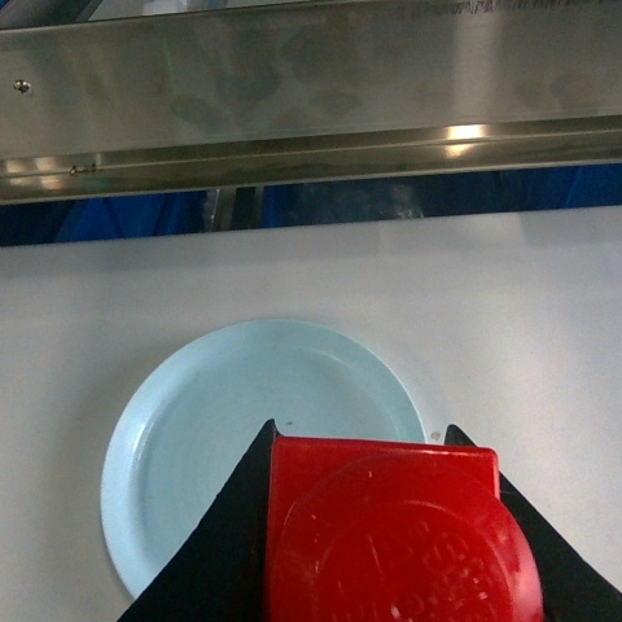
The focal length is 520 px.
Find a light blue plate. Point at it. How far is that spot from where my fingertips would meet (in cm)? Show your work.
Where the fingertips would meet: at (360, 439), depth ≈ 10.1 cm
Light blue plate: at (192, 420), depth ≈ 32.4 cm
Ahead = object depth − fingertip depth = 32.4 − 10.1 = 22.3 cm
Right of the fingertips ≈ -8.4 cm
Down from the fingertips ≈ 3.8 cm
Distance = √(ahead² + right² + down²) = √(22.3² + (-8.4)² + 3.8²) = 24.1 cm
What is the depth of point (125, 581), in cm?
26.5
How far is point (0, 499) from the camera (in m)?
0.309
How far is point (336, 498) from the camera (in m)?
0.067
